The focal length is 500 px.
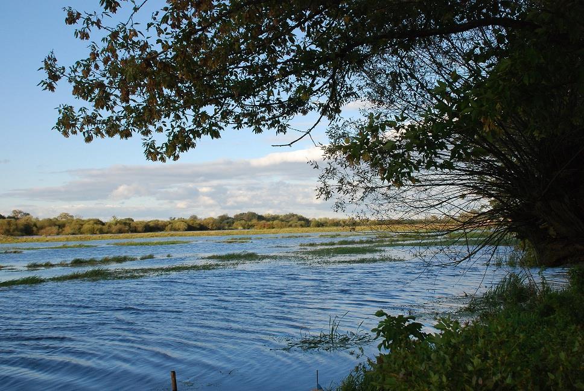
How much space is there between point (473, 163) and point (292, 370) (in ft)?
18.2

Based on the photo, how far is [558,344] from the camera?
5051 mm

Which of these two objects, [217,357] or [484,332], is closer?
[484,332]

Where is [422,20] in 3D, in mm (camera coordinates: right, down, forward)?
(2418, -3248, 9219)

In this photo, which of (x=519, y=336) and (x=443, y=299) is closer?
(x=519, y=336)

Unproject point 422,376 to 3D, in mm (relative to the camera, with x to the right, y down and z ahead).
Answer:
(1121, 1550, 4254)

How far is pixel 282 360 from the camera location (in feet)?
33.6

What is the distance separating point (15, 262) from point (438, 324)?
146ft

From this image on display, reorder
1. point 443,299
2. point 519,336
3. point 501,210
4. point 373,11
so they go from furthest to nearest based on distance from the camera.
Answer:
point 443,299, point 501,210, point 373,11, point 519,336

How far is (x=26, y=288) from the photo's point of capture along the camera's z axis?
24500 mm

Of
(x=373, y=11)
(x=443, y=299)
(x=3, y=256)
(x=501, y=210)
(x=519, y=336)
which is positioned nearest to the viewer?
(x=519, y=336)

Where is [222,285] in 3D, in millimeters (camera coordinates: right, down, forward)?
(-3185, 4159, 22859)

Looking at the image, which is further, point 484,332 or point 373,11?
point 373,11

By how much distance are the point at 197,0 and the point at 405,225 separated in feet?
19.7

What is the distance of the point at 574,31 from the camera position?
5.68m

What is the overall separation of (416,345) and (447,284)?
51.1 feet

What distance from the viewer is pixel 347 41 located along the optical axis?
848 cm

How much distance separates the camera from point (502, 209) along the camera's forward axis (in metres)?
10.3

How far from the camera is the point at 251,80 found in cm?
875

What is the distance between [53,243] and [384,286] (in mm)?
69286

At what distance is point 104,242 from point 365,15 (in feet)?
250

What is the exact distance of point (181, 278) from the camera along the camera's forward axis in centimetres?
2656

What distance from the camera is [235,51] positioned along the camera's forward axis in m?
8.71
